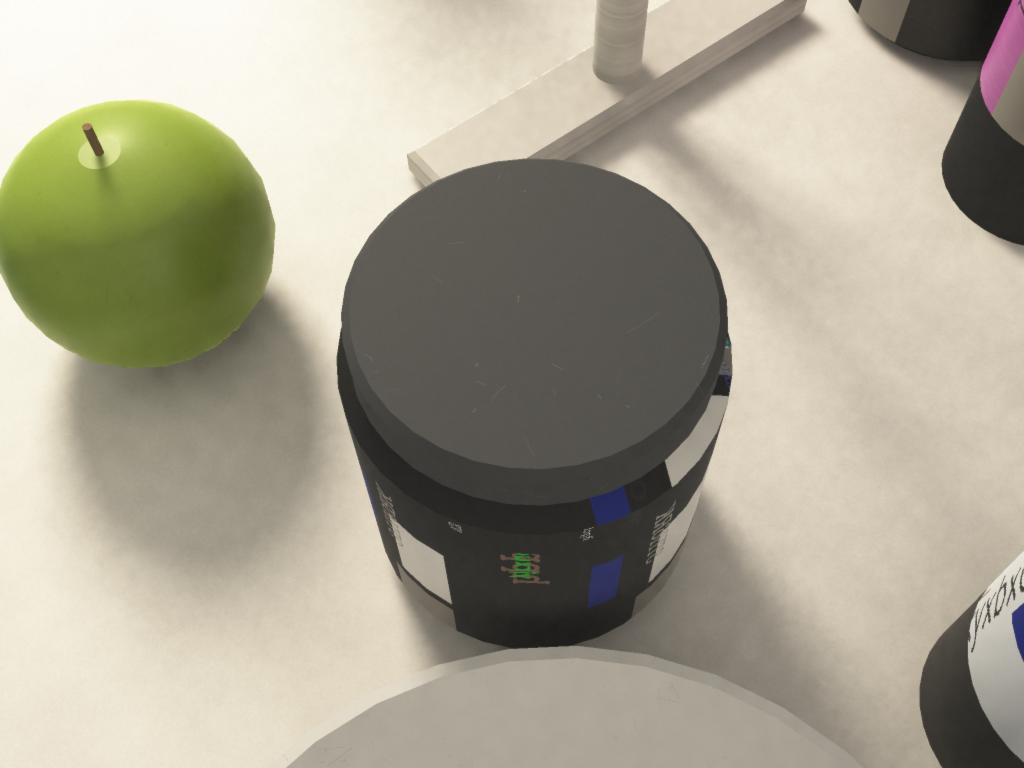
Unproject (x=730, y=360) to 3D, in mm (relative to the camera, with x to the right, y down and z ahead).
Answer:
(49, -5, 262)

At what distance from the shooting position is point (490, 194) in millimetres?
261

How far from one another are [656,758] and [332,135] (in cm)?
24.1

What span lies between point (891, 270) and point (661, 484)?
17.1 cm

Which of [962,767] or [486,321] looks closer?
[486,321]

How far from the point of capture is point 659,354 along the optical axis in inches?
9.44

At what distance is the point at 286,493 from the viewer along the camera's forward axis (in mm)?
342

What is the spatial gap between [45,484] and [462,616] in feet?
0.447

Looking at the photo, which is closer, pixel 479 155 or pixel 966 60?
pixel 479 155

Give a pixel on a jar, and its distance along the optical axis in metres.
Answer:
(534, 395), 0.236 metres

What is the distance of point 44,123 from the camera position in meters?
0.415

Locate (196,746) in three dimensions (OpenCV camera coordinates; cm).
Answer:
(-8.3, 9.5, 30.6)

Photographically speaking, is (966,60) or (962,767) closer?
(962,767)

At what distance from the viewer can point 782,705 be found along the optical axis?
309mm

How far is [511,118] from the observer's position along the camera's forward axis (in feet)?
1.302

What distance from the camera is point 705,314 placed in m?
0.245

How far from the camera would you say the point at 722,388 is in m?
0.257
